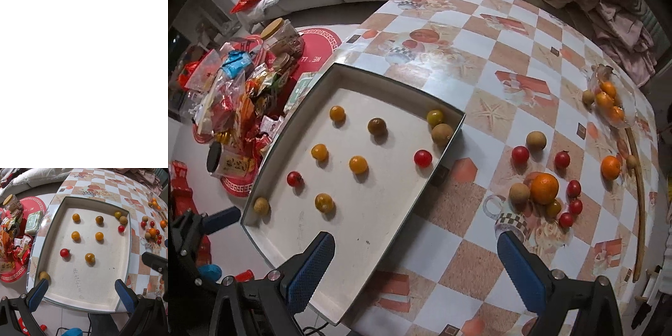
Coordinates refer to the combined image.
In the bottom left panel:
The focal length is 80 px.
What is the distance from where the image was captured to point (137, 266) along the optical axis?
206 mm

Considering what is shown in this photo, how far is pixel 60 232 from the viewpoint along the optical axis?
21.1 cm

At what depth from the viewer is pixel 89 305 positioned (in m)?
0.17

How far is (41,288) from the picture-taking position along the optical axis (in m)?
0.08

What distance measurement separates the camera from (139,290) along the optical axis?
0.619 feet

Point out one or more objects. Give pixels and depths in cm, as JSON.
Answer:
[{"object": "dull brown longan", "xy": [123, 219], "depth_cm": 20.5}, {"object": "glossy red tomato", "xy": [65, 252], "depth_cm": 17.9}, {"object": "tray", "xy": [60, 207], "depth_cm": 20.1}]

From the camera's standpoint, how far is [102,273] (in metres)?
0.19

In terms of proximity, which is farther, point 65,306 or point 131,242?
point 131,242

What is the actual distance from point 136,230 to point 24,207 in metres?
0.79

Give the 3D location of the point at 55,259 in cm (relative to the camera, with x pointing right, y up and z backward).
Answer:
(-7.2, -2.0, -19.4)

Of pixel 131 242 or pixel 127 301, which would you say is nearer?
pixel 127 301

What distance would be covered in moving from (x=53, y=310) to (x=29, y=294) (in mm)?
871

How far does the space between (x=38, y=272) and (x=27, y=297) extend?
12.1 cm

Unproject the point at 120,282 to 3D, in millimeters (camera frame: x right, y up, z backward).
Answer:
(50, -40, -93)

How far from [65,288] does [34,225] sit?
367 millimetres

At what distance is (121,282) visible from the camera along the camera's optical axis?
9.3 cm

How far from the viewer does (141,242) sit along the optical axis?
0.22m
